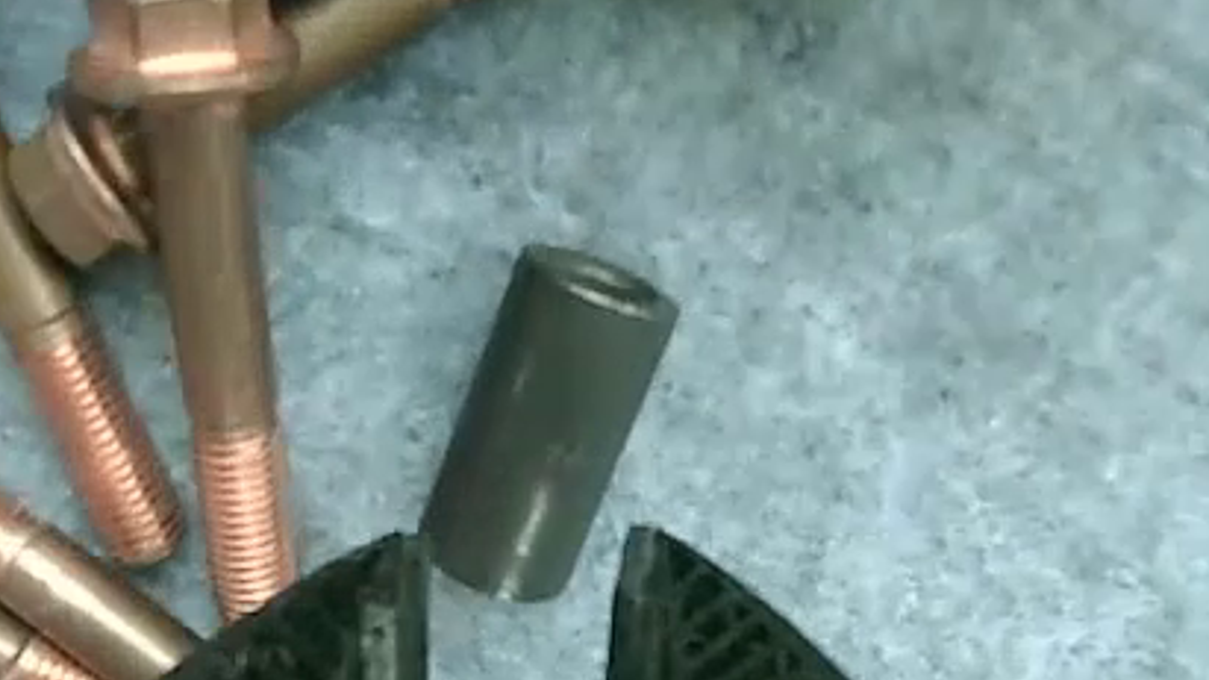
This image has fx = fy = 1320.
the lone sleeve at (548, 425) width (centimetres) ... 1.7
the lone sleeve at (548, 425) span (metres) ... 0.037
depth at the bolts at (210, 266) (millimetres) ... 129
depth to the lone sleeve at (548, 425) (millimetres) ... 134
